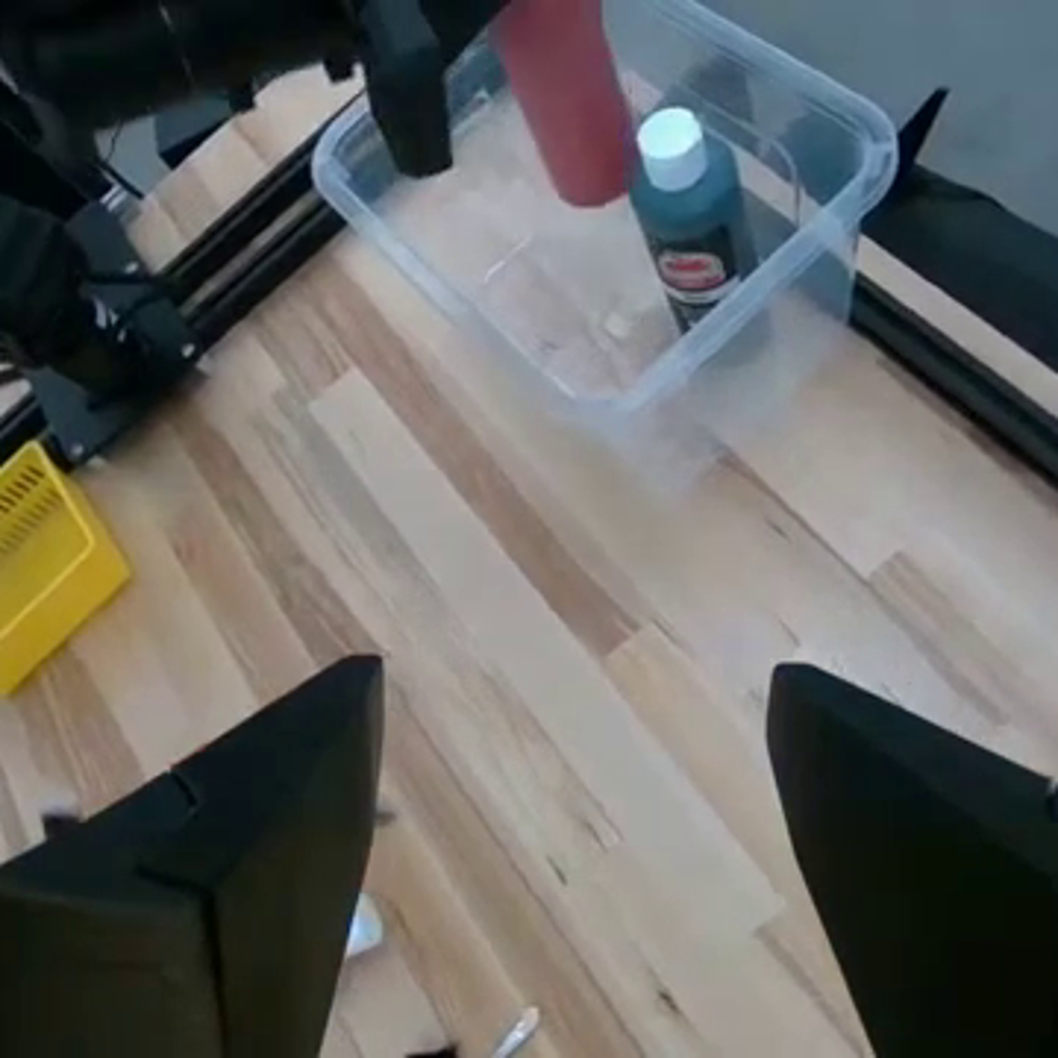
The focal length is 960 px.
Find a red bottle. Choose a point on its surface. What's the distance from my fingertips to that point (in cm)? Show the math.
Where the fingertips would meet: at (584, 698), depth ≈ 10.9 cm
Red bottle: at (595, 160), depth ≈ 47.3 cm
Ahead = object depth - fingertip depth = 47.3 - 10.9 = 36.4 cm
Right of the fingertips ≈ 4.1 cm
Down from the fingertips ≈ -20.5 cm
Distance = √(ahead² + right² + down²) = √(36.4² + 4.1² + (-20.5)²) = 42.0 cm
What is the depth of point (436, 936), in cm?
49.4
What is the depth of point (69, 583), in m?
0.620
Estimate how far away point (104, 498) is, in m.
0.687
